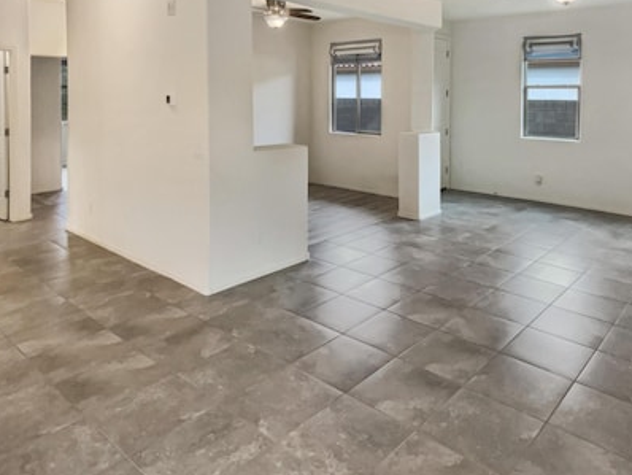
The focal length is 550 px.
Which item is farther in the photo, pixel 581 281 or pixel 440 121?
pixel 440 121

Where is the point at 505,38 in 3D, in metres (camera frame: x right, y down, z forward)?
(2.74, -2.86, 7.66)

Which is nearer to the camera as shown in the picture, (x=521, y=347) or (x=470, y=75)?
(x=521, y=347)

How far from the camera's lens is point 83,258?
550 centimetres

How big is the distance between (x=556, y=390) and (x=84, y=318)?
3.09 meters

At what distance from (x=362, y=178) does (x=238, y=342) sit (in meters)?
5.91

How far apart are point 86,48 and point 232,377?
406 cm

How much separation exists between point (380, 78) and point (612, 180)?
381 centimetres

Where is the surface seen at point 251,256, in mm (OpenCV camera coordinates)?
(-517, 158, 4732)

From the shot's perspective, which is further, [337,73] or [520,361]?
[337,73]

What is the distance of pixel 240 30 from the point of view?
428 centimetres

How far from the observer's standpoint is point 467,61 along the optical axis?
8120 mm

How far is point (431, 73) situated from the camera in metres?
6.76

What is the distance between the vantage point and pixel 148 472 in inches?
91.7

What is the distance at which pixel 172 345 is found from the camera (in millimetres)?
3518

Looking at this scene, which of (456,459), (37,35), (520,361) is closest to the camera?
(456,459)

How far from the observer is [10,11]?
6667mm

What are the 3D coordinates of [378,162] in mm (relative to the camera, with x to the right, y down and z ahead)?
(1025, -1197, 8791)

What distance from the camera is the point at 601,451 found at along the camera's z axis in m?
2.24

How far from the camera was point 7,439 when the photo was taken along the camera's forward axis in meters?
2.63

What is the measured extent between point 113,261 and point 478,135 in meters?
5.46

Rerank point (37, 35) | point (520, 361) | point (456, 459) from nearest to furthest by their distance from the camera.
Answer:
point (456, 459) → point (520, 361) → point (37, 35)

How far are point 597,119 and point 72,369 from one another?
6.58 metres
